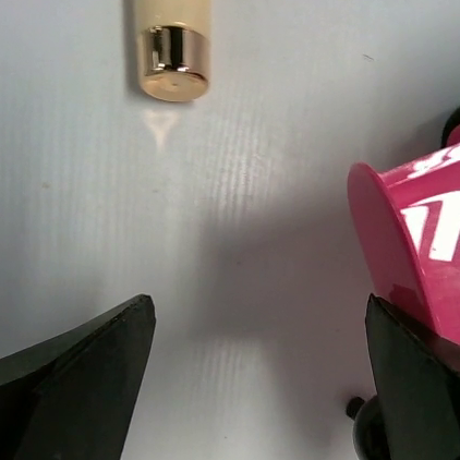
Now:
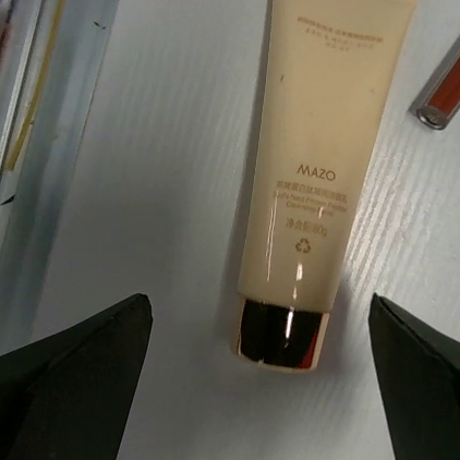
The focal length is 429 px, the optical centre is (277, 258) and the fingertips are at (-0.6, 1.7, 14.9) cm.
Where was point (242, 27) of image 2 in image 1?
out of view
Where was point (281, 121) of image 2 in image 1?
out of view
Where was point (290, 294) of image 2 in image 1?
[177, 16]
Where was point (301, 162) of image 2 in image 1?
out of view
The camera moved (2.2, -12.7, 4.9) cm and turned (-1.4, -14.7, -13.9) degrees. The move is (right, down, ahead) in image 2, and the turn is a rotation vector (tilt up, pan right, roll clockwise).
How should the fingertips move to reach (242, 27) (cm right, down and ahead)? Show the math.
In image 1: out of view, so can't triangulate
Estimated depth: about 15.6 cm
Right of the camera = (x - centre x) * depth / focal length = (242 - 277) * 15.6 / 429 = -1.3 cm
Down from the camera = (y - centre y) * depth / focal length = (27 - 258) * 15.6 / 429 = -8.4 cm
From the fingertips = (right, down, depth) - fingertips = (-1.3, -8.4, 15.6) - (-0.6, 1.7, 14.9) = (-0.7, -10.1, 0.7) cm
Would the fingertips close on that exact spot? no
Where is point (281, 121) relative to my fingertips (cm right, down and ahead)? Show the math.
In image 1: out of view, so can't triangulate
Estimated depth: about 14.2 cm
Right of the camera = (x - centre x) * depth / focal length = (281 - 277) * 14.2 / 429 = 0.1 cm
Down from the camera = (y - centre y) * depth / focal length = (121 - 258) * 14.2 / 429 = -4.5 cm
From the fingertips = (right, down, depth) - fingertips = (0.1, -4.5, 14.2) - (-0.6, 1.7, 14.9) = (0.7, -6.2, -0.7) cm
Would the fingertips close on that exact spot? no
